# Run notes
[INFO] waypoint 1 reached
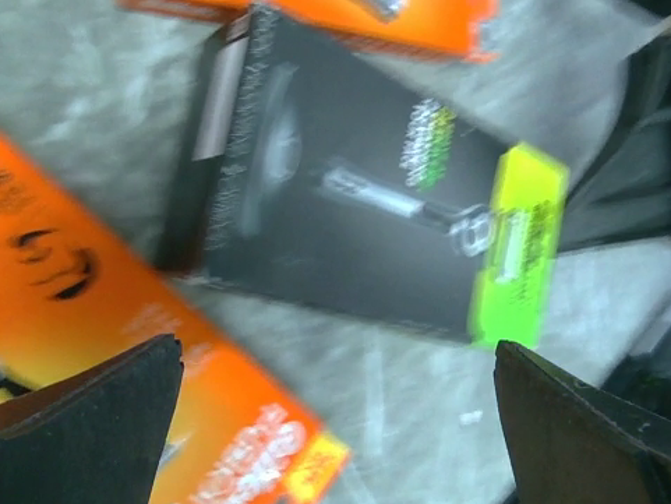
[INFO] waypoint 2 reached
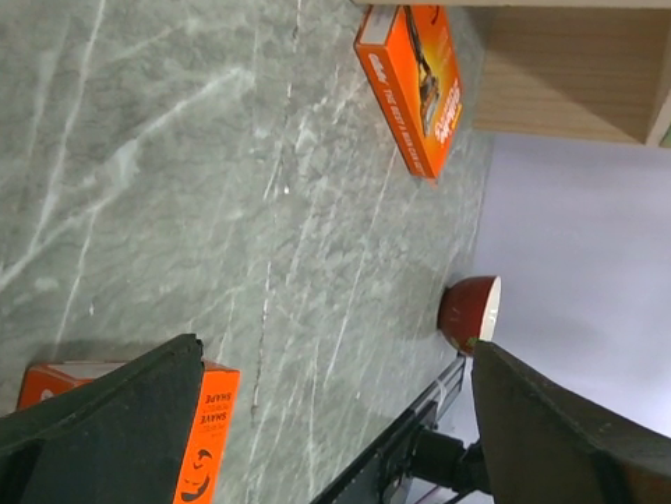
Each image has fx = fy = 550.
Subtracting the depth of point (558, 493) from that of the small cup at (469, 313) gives 23.7 inches.
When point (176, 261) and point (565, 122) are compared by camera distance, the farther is point (565, 122).
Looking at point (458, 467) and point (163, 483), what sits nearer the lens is point (163, 483).
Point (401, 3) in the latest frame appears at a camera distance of 13.6 inches.
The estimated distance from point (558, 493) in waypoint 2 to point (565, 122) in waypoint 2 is 25.1 inches.
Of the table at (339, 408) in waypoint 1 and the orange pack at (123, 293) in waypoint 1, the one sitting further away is the table.
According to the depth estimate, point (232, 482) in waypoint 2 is 13.0 inches from the camera.
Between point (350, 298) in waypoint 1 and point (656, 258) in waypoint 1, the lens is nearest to point (350, 298) in waypoint 1.
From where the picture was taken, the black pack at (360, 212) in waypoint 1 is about 8.3 inches away.
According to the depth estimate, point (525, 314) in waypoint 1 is 10.9 inches from the camera.
